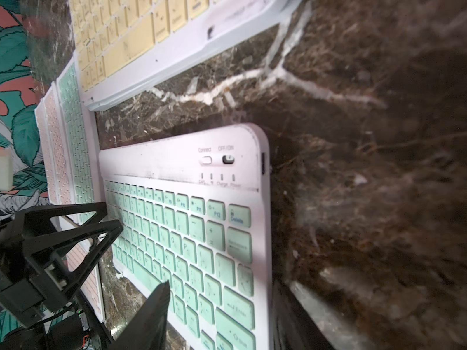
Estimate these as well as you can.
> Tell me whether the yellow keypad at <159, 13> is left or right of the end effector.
left
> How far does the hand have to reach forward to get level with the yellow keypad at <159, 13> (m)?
around 0.084 m
